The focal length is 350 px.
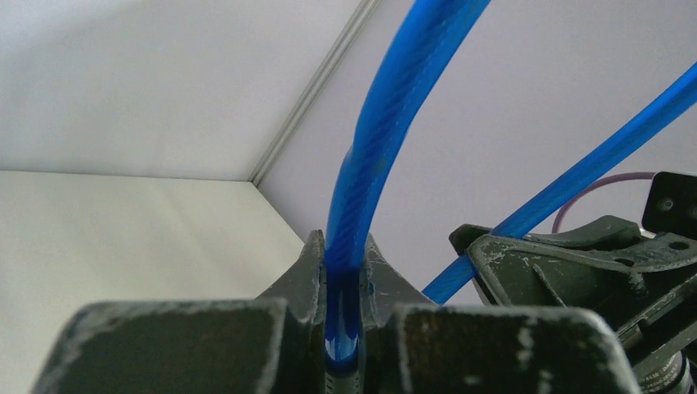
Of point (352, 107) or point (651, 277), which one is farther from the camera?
point (352, 107)

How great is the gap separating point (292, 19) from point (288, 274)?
79.0 centimetres

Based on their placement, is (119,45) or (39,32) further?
(119,45)

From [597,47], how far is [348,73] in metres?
0.540

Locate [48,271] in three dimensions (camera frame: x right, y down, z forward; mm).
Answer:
(-412, 100, 477)

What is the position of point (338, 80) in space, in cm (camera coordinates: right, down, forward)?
(-3.4, -31.0, 93.4)

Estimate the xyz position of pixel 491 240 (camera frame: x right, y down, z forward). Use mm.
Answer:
(66, 20, 165)

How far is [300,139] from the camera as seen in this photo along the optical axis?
99.5 centimetres

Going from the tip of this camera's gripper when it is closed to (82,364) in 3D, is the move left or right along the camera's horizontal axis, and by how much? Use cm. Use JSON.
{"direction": "left", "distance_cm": 2.2}

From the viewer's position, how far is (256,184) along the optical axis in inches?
41.37

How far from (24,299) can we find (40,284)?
0.028 m

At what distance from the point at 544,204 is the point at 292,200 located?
2.884ft

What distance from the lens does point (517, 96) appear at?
736mm

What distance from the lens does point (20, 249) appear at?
47.7cm

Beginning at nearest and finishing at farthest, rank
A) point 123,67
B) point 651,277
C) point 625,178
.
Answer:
point 651,277
point 123,67
point 625,178

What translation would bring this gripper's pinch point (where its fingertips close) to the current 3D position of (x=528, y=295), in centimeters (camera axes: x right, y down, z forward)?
(9.0, 3.0, 2.4)

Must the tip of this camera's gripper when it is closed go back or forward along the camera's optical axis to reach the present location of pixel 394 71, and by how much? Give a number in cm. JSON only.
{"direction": "back", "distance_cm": 7.4}

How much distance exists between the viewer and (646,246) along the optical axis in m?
0.184

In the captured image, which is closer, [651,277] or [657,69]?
[651,277]

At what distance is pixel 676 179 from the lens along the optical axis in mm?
218

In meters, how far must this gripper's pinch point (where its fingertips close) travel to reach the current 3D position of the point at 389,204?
0.736

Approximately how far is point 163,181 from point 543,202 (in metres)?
0.798

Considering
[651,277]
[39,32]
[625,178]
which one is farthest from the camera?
[625,178]

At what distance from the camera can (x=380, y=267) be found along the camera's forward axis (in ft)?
0.342

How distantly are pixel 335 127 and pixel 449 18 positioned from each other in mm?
888

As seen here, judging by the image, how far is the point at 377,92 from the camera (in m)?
0.078

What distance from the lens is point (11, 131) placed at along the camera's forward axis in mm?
538
